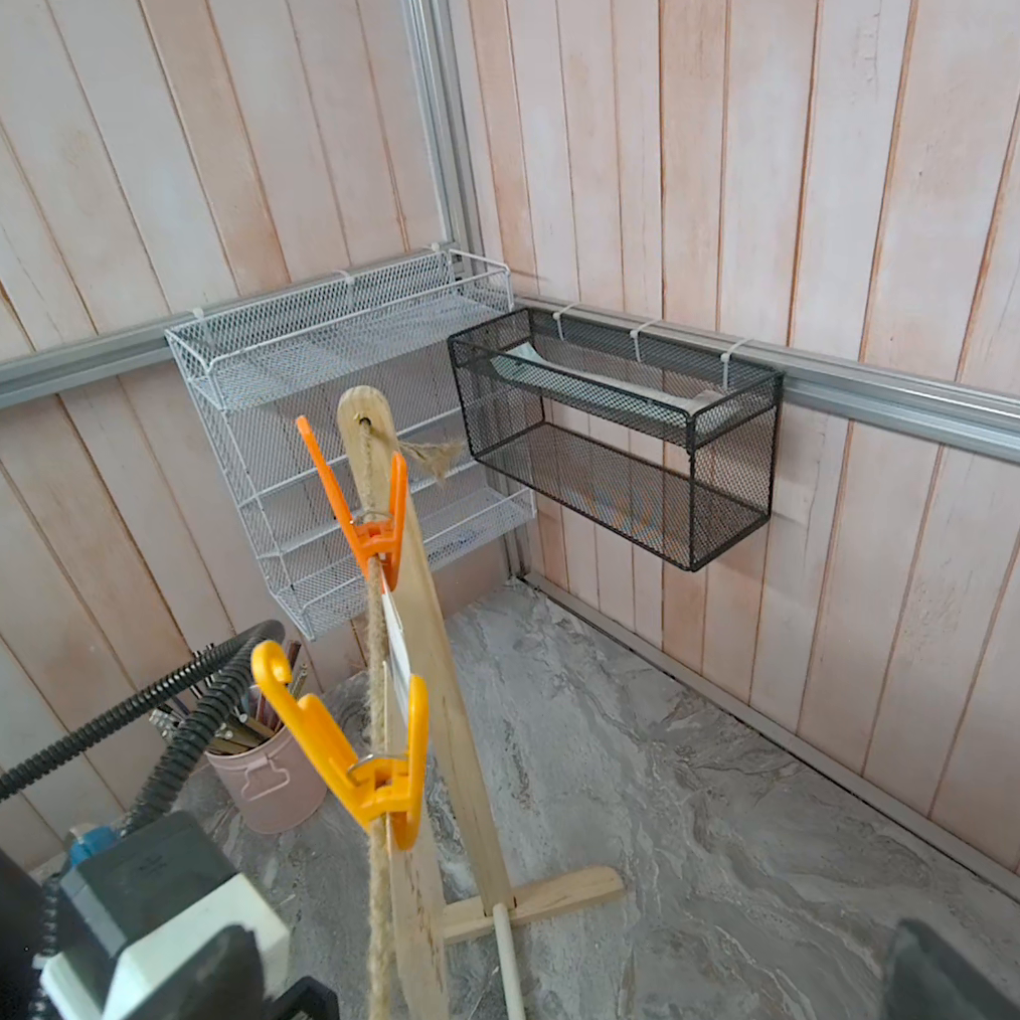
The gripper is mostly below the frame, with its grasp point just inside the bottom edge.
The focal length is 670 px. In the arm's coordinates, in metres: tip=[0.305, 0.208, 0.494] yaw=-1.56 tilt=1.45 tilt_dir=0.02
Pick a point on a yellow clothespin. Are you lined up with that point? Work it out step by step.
Yellow clothespin: at (377, 802)
Spot straight below the gripper: below the picture
Gap right in the picture ≈ -0.064 m
Gap up in the picture ≈ 0.075 m
Picture right, in the arm's axes = (cos(yaw), sin(yaw)) = (cos(-1.56), sin(-1.56)) = (0.011, -1.000)
Picture up, in the arm's axes = (-sin(yaw), cos(yaw)) = (1.000, 0.011)
Move = gap right · picture right + gap up · picture up = -0.064 · (0.011, -1.000) + 0.075 · (1.000, 0.011) = (0.074, 0.065) m
New position = tip + move = (0.305, 0.208) + (0.074, 0.065) = (0.379, 0.273) m
Length of the move = √(0.074² + 0.065²) = 0.098 m
Lined up (within 0.02 m)? 0.098 ≥ 0.02, so no
